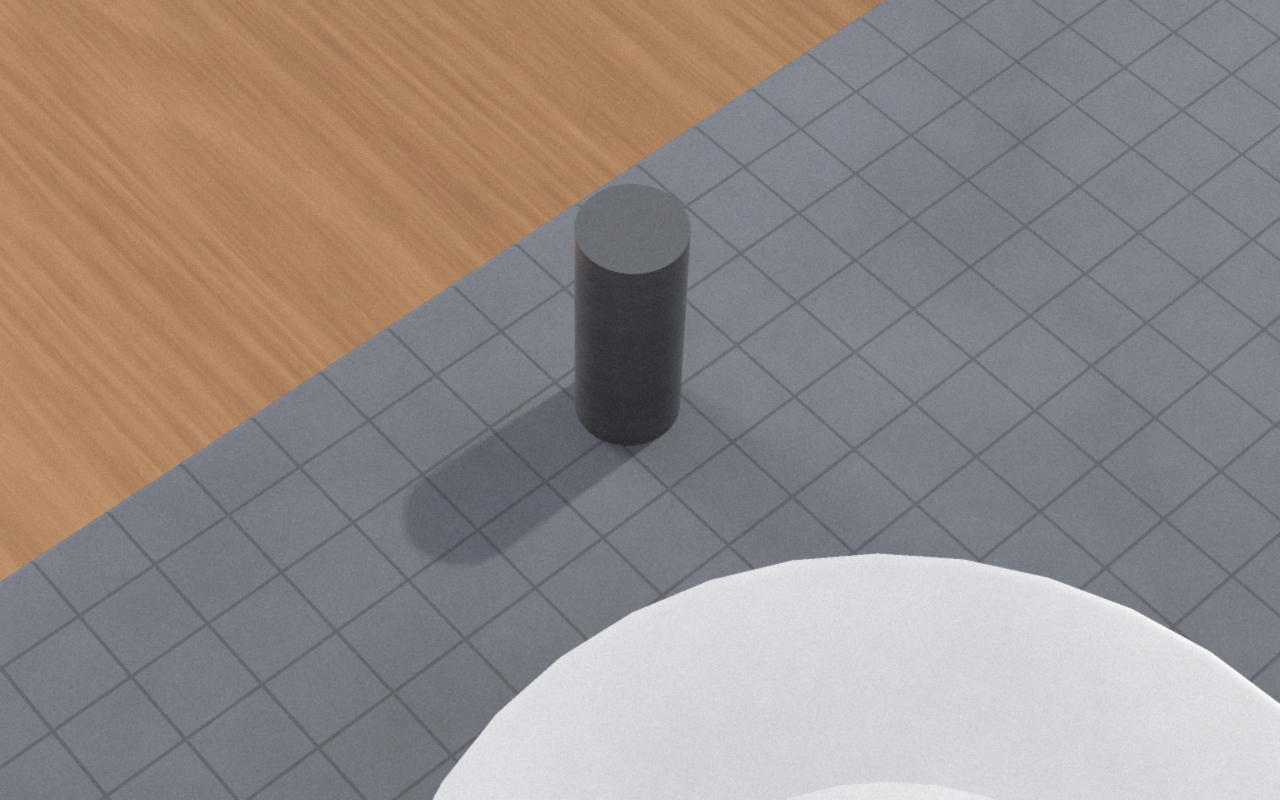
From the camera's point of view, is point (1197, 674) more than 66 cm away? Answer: Nope
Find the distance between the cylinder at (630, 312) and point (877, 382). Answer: About 7.9 cm
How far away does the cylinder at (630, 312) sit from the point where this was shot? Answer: About 48.9 cm
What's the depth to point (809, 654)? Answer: About 48.2 cm
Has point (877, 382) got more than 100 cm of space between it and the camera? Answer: Nope
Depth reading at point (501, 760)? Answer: About 46.1 cm
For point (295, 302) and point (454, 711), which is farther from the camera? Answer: Point (295, 302)
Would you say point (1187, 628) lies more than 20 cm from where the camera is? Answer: Yep
